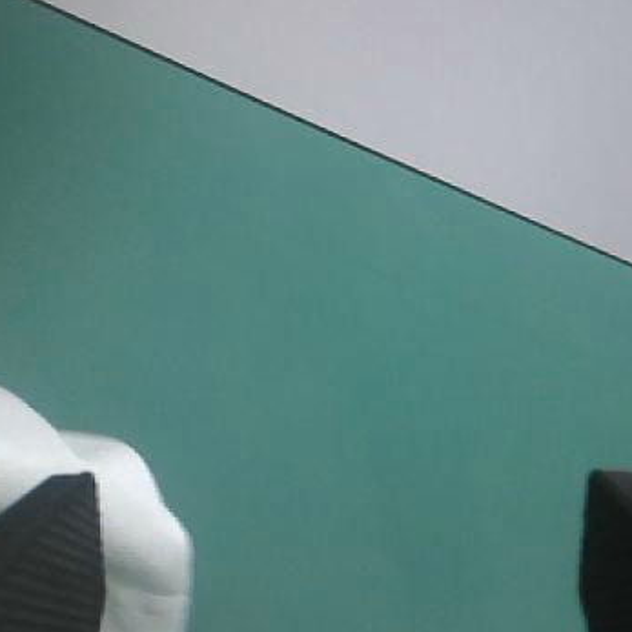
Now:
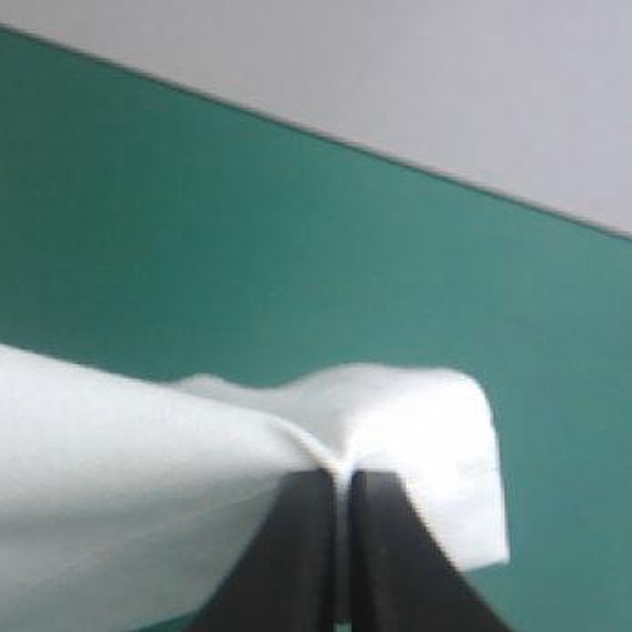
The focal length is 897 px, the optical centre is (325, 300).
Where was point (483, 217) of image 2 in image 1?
[323, 167]
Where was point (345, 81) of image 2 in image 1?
[171, 4]
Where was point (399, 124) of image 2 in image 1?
[232, 60]
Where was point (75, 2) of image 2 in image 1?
out of view
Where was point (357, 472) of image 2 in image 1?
moved
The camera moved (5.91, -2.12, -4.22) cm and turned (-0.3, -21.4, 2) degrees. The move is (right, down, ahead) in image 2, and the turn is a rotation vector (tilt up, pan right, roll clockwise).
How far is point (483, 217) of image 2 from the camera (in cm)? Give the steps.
Same point in image 1: (323, 167)
Lens distortion: small
With the camera's turn undone = (323, 167) rotated by (0.3, 21.4, -2) degrees = (669, 146)
Parallax in x = 669 − 483 = 186 px
Pixels from centre = 669 − 325 = 344 px
Depth = (focal length × move right − pixels from centre × move ahead) ÷ parallax = (897 × 5.91 − 344 × (-4.22)) ÷ 186 = (5301.27 − (-1451.68)) ÷ 186 = 6752.95 ÷ 186 = 36.3 cm
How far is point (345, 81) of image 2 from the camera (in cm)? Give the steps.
Same point in image 1: (171, 4)
Lens distortion: small
With the camera's turn undone = (171, 4) rotated by (0.3, 21.4, -2) degrees = (499, -3)
Parallax in x = 499 − 345 = 154 px
Pixels from centre = 499 − 325 = 174 px
Depth = (focal length × move right − pixels from centre × move ahead) ÷ parallax = (897 × 5.91 − 174 × (-4.22)) ÷ 154 = (5301.27 − (-734.28)) ÷ 154 = 6035.55 ÷ 154 = 39.2 cm
